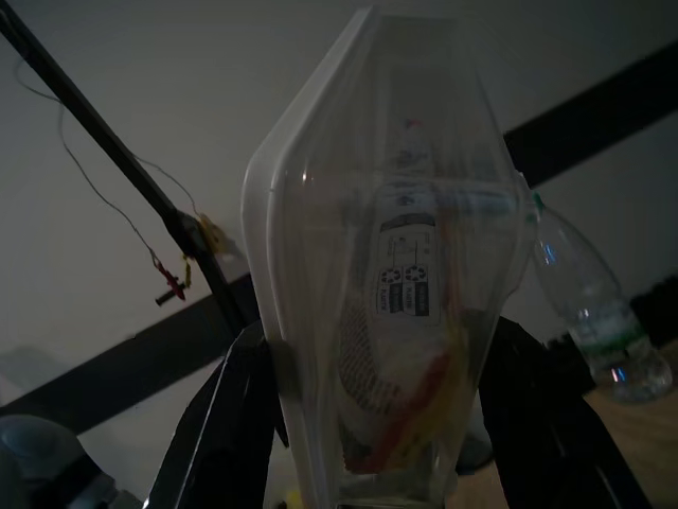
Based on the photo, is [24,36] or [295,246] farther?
[24,36]

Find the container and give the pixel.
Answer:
(392, 308)

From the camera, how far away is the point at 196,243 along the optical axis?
0.859 meters

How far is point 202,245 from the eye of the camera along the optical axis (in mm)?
885

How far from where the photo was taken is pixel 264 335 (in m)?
0.091

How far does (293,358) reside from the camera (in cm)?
9.0

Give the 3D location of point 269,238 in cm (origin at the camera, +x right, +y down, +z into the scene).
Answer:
(-1.3, -0.2, 7.9)

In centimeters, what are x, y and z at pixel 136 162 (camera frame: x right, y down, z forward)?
(-37.6, -15.7, 79.0)

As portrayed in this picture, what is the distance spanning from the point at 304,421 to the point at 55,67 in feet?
2.861

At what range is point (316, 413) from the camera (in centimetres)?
9.9

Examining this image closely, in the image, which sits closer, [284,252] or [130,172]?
[284,252]

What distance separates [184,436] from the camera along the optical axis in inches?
2.65

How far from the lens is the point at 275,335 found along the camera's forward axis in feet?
0.287

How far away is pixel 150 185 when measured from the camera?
0.798 metres

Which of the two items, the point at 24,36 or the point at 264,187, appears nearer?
the point at 264,187

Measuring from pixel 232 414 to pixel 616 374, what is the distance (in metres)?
0.564
